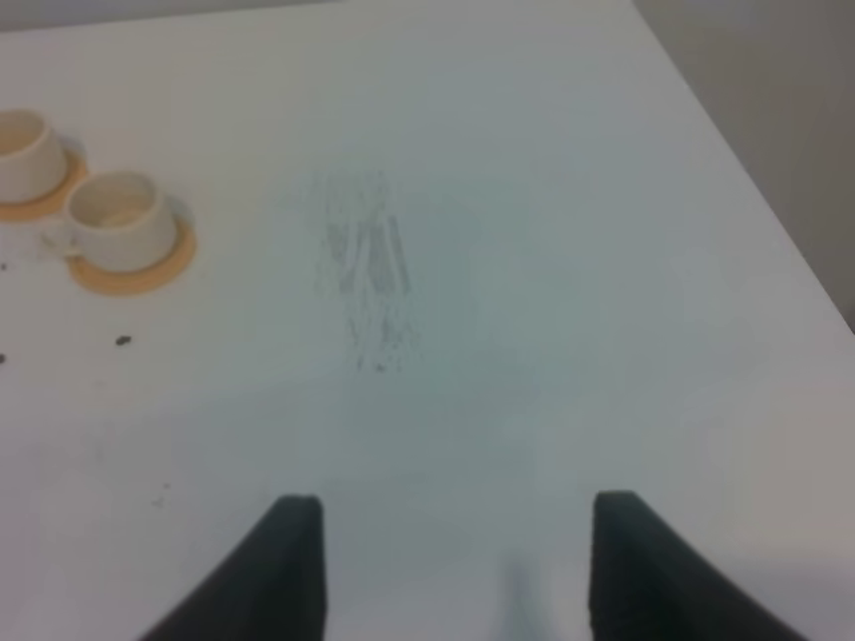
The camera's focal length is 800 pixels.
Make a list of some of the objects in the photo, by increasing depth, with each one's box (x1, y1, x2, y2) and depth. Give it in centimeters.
round cork coaster: [67, 220, 196, 296]; 47.5 cm
white cup: [43, 172, 178, 272]; 49.5 cm
round cork coaster: [0, 150, 88, 223]; 51.6 cm

